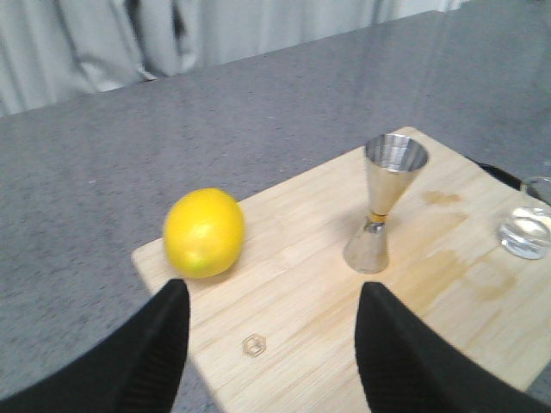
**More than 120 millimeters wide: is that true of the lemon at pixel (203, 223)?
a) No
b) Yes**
a

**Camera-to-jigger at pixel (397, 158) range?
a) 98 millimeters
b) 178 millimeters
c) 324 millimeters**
c

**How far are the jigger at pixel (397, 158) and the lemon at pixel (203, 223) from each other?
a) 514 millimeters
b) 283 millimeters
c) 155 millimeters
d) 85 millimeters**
c

